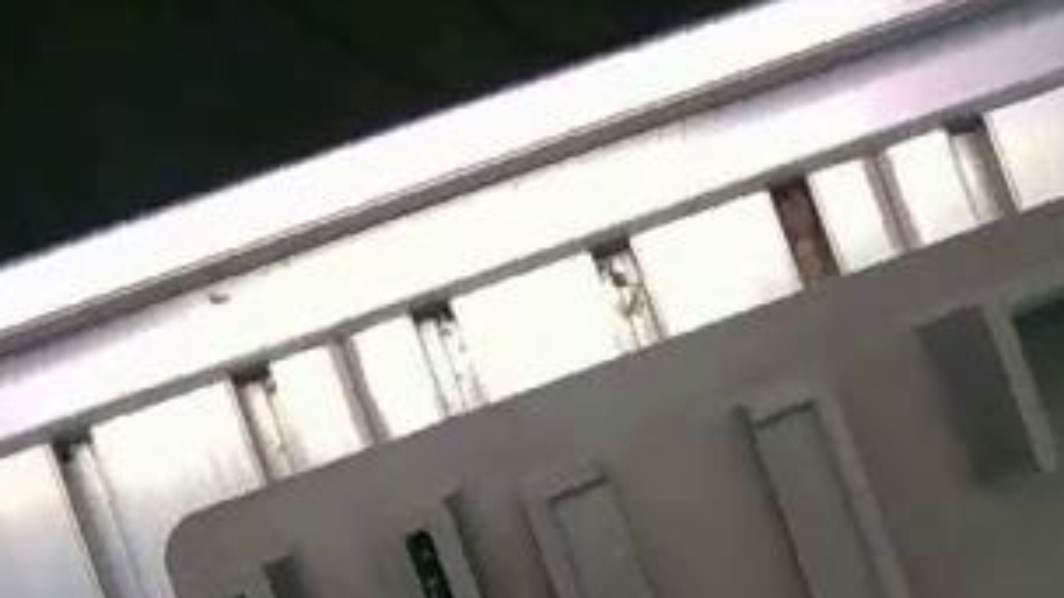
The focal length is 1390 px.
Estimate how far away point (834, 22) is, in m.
0.29
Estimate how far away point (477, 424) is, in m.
0.28
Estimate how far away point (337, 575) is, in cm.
28.1
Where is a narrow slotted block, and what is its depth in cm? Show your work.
Location: (827, 505)
Edges: (792, 541), (877, 510)
Size in pixels = √((877 − 792)² + (541 − 510)²) = 90 px
True size ≈ 1.8 cm
Depth = focal length × true size / size in pixels = 1390 × 1.8 / 90 = 27.8 cm
